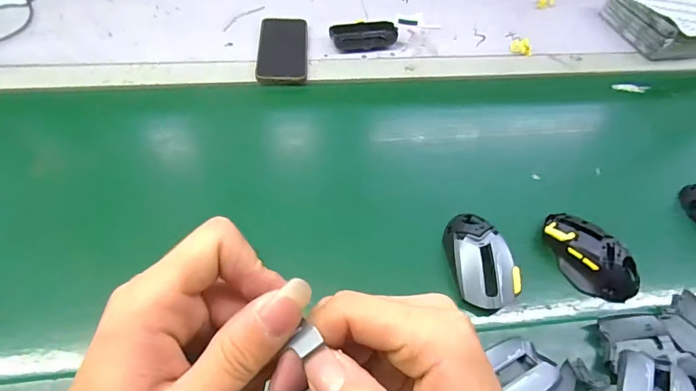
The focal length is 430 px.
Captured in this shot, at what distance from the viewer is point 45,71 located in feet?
2.034

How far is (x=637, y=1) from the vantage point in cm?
74.2

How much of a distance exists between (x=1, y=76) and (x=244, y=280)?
66.4cm

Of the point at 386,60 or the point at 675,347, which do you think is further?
the point at 386,60

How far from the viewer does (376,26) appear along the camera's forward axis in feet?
2.323

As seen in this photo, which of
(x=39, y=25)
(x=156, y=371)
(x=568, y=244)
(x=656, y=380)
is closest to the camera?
(x=156, y=371)

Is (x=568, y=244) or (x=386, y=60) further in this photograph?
(x=386, y=60)

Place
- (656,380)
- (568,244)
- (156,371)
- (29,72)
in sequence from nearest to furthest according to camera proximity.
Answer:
(156,371) < (656,380) < (568,244) < (29,72)

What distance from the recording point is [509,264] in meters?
0.449

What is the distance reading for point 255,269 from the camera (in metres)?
0.167

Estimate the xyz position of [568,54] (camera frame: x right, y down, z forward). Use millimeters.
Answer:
(375, -239, 725)

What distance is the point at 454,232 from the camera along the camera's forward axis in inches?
19.07

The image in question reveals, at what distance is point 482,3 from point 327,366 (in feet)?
2.711

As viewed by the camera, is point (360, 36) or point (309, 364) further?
point (360, 36)

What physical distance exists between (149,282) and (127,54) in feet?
2.057

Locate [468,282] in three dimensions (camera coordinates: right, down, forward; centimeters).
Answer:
(12.7, 9.1, 44.8)

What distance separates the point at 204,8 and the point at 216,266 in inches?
28.25

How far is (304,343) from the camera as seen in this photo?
0.535 feet

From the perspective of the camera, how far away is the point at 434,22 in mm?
768

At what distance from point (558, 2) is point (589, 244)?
1.881 feet

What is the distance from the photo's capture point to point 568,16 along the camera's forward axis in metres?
0.801

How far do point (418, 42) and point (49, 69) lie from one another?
1.871 feet

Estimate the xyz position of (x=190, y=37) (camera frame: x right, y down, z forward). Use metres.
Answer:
(-0.258, -0.258, 0.699)
